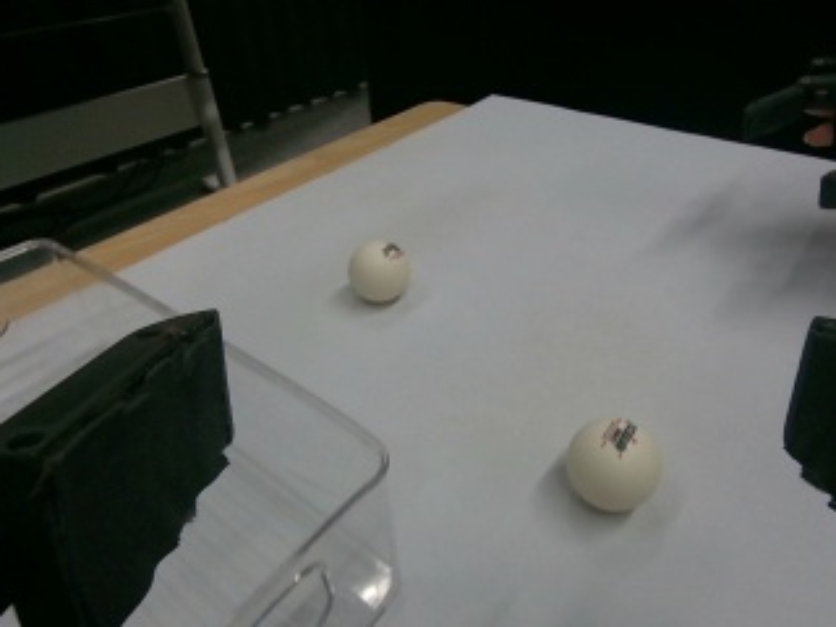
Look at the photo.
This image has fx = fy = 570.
(1) Please work out how wide the white ping-pong ball at 615,458 is. Give it in centimetres.
Solution: 3.8 centimetres.
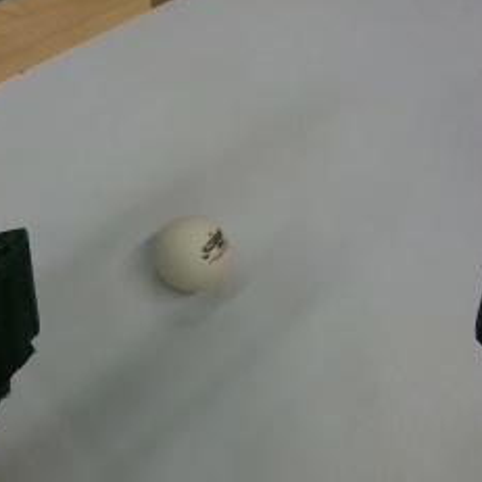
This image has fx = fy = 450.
(2) Please work out how wide the white ball is. Give it in centimetres.
Solution: 3.8 centimetres.
